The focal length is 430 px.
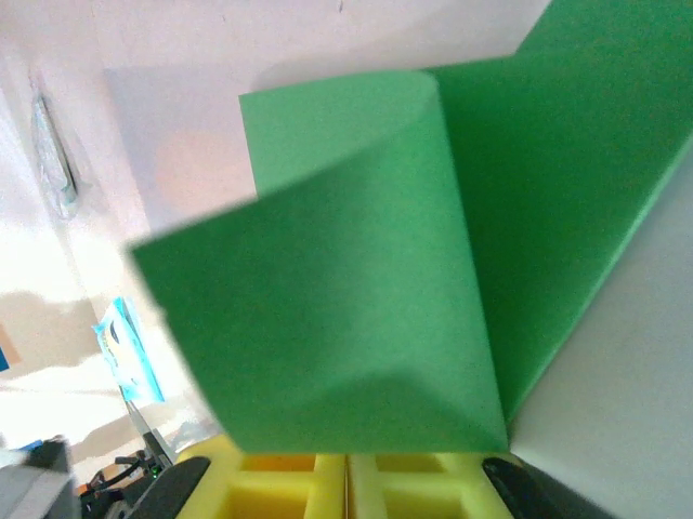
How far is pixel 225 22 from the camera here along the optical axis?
9.1 centimetres

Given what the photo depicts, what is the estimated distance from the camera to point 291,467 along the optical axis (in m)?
0.070

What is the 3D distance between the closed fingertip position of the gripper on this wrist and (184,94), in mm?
97

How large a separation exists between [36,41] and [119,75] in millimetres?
203

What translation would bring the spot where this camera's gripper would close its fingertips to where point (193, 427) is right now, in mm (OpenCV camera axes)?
(-103, 79, 190)

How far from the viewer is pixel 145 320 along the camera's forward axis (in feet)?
0.972

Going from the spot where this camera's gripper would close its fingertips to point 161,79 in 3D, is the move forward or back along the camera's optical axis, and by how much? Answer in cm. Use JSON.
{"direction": "forward", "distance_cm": 3.7}

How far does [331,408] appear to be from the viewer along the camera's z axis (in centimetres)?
6.3

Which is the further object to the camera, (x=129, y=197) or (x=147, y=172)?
(x=129, y=197)

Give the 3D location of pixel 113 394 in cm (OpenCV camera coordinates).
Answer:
(-39.1, 22.8, 71.3)

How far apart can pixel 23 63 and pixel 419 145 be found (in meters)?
0.495

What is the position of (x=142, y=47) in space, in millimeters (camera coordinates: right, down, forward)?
(-65, -68, 135)

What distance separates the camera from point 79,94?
23.9cm

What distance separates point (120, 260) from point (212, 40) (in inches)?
9.70

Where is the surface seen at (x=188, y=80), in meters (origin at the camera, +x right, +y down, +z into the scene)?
(-0.042, -0.049, 0.115)

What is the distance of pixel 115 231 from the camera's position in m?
0.281

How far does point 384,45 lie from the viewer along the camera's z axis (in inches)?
2.34

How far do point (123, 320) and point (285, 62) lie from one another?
33.1 centimetres

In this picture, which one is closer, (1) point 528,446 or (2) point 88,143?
(1) point 528,446

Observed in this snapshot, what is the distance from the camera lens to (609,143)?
4.2cm

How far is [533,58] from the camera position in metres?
0.045

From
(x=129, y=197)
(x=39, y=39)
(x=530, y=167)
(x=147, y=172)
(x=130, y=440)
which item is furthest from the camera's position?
(x=130, y=440)

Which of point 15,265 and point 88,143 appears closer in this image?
point 88,143

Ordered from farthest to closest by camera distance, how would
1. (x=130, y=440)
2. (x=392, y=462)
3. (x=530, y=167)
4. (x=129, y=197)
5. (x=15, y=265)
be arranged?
(x=130, y=440) → (x=15, y=265) → (x=129, y=197) → (x=392, y=462) → (x=530, y=167)

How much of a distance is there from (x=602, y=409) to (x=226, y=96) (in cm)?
9.6

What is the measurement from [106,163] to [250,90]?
18.5 cm

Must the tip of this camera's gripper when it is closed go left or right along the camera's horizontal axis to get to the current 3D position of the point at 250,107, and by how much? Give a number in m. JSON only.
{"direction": "left", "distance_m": 0.020}
